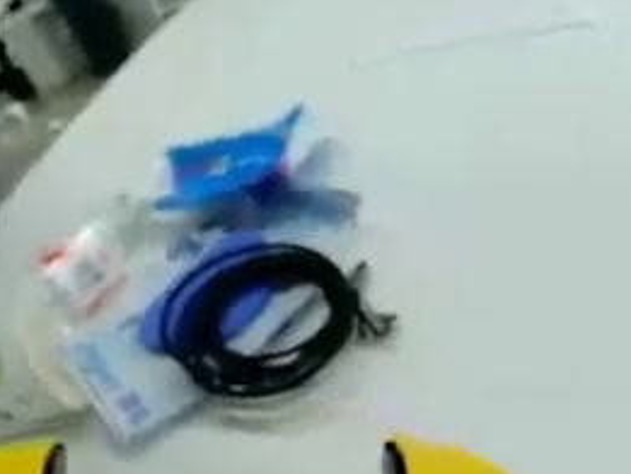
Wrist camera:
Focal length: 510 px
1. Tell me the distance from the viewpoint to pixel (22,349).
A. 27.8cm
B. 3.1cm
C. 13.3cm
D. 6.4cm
A.
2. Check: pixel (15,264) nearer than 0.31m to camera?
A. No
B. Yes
A.
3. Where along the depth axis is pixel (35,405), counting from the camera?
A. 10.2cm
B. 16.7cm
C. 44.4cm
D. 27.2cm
D.
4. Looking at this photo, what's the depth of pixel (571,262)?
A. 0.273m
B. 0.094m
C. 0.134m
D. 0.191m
A.
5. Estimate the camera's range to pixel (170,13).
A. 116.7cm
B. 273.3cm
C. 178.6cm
B.
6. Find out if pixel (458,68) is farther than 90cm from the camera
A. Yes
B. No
B.
